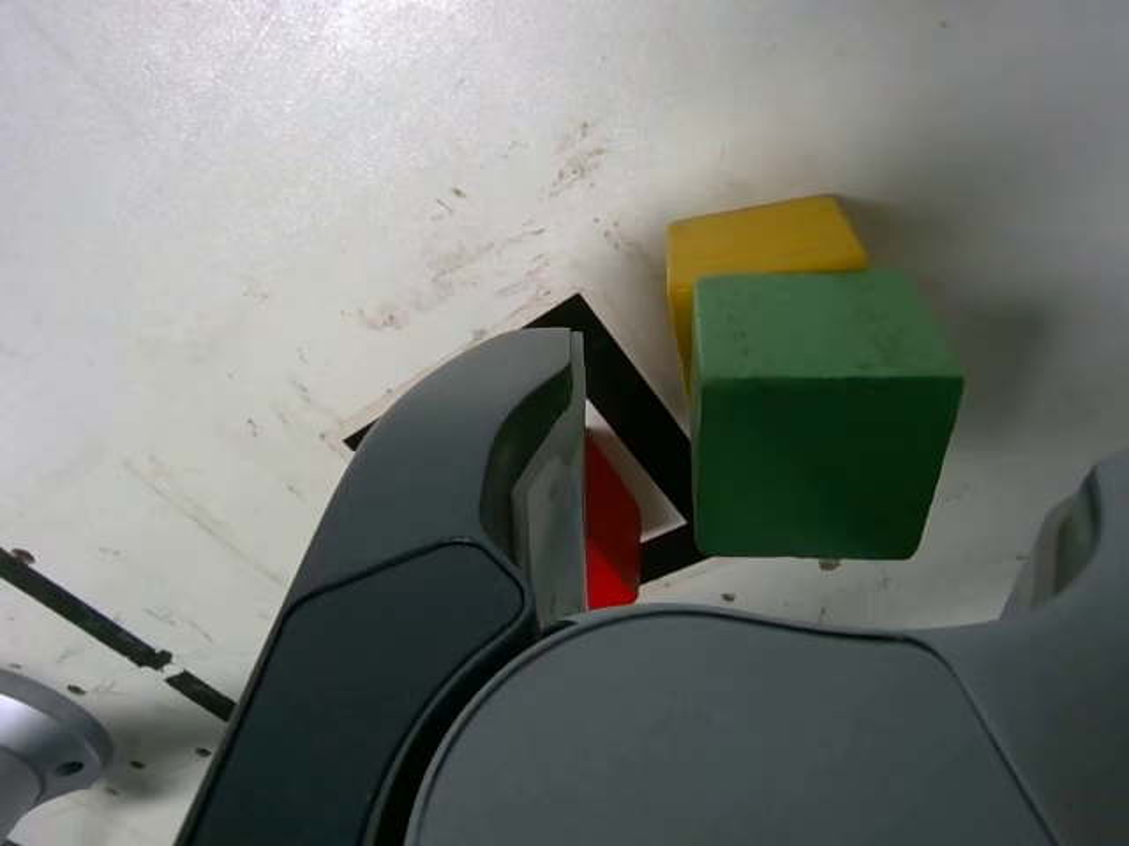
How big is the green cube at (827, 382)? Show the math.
Real size: about 5.3 cm
Edges: (827, 274), (827, 556)
Apparent size = 556 - 274 = 282 px
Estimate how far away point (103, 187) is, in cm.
18.4
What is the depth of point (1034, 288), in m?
0.17
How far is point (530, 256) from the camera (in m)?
0.18
